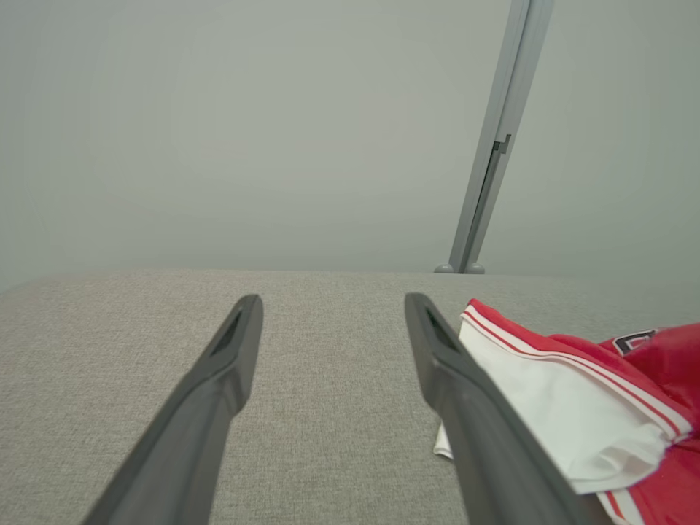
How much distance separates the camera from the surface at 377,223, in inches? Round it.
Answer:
I'd estimate 28 in.
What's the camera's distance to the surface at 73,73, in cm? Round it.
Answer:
Maybe 54 cm.
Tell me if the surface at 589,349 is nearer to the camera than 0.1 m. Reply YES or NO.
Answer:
NO
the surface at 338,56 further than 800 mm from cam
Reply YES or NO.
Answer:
NO
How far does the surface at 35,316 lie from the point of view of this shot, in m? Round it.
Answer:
Roughly 0.31 m.
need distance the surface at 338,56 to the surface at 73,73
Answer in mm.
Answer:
The distance is about 413 mm.
